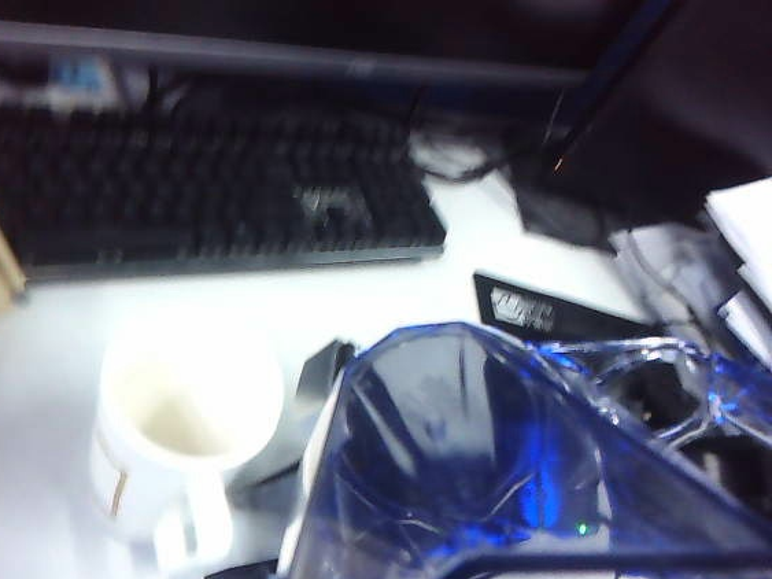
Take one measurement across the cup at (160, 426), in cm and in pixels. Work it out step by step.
Physical span: about 7.1 cm
Edge pixels: (97, 411), (258, 451)
Apparent span = sqrt((258 - 97)^2 + (451 - 411)^2) = 166 px
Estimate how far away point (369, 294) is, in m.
0.55
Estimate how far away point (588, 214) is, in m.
0.78
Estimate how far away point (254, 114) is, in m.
0.55
